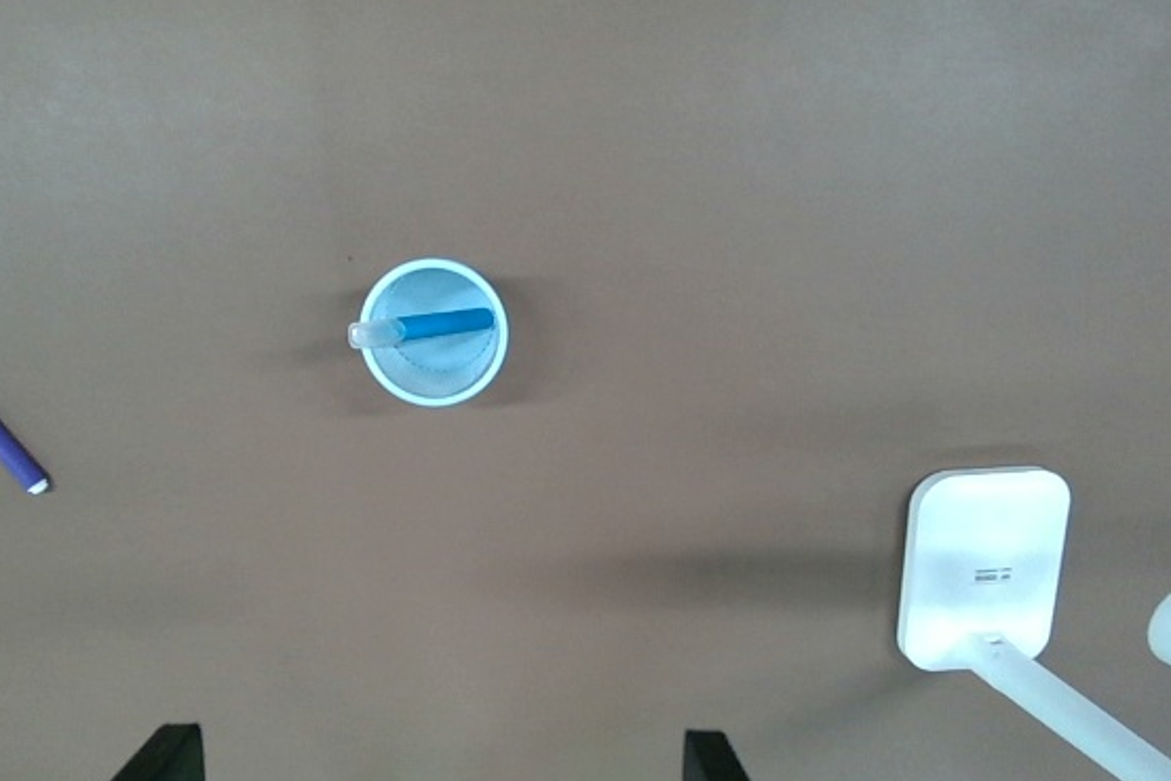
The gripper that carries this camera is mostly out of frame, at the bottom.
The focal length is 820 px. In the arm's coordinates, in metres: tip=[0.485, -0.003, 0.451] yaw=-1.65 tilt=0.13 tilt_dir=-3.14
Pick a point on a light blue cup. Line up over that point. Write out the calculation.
Light blue cup: at (442, 370)
Spot straight below the gripper: (477, 382)
Offset right in the image ~ -0.025 m
Offset up in the image ~ 0.012 m
Image right, in the arm's axes = (cos(yaw), sin(yaw)) = (cos(-1.65), sin(-1.65)) = (-0.079, -0.997)
Image up, in the arm's axes = (-sin(yaw), cos(yaw)) = (0.997, -0.079)
Move = offset right * image right + offset up * image up = -0.025 * (-0.079, -0.997) + 0.012 * (0.997, -0.079) = (0.014, 0.024) m
Goal = tip + move = (0.485, -0.003) + (0.014, 0.024) = (0.499, 0.021) m
Distance to move = sqrt(0.014**2 + 0.024**2) = 0.028 m
Lined up already (within 0.02 m)? 0.028 >= 0.02, so no
